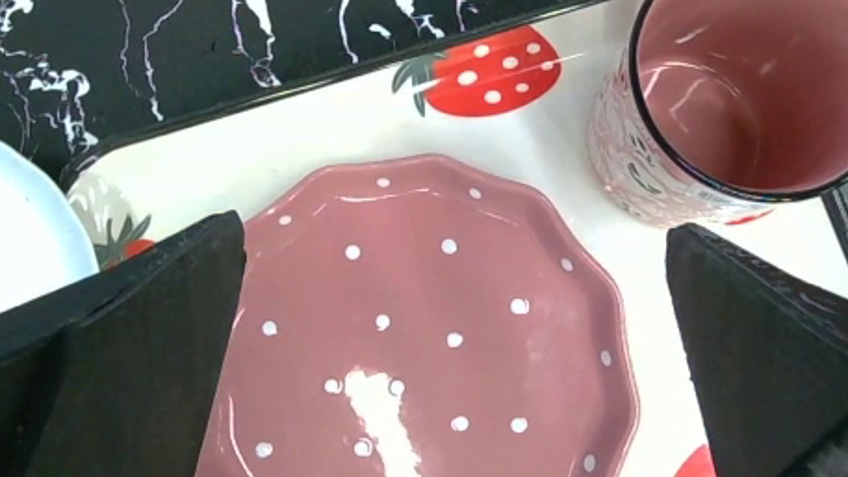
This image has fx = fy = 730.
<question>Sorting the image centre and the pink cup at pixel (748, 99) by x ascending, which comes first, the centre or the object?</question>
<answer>the centre</answer>
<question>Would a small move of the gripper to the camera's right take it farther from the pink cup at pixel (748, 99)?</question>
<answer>no</answer>
